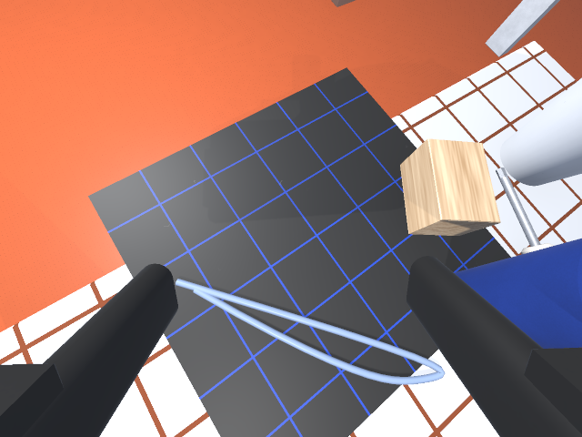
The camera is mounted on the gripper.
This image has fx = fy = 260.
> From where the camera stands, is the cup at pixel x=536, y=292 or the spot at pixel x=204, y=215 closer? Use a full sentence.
In the comparison between the cup at pixel x=536, y=292 and the spot at pixel x=204, y=215, the closer to the camera is the cup at pixel x=536, y=292.
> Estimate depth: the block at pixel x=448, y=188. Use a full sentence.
The block at pixel x=448, y=188 lies at roughly 20.5 centimetres from the camera.
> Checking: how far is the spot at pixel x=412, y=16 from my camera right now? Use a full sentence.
In camera coordinates, the spot at pixel x=412, y=16 has a depth of 164.5 centimetres.
